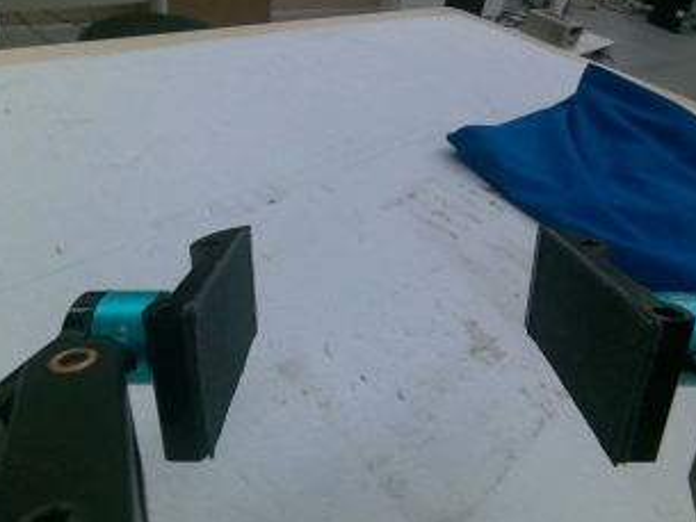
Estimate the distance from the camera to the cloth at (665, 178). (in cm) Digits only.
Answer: 31.5
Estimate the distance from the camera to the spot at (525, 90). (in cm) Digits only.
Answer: 42.9
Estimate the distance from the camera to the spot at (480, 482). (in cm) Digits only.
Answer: 15.2
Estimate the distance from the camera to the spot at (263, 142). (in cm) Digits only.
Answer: 29.0
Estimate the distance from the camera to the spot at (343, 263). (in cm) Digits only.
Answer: 21.9
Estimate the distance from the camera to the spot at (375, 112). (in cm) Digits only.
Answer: 34.3
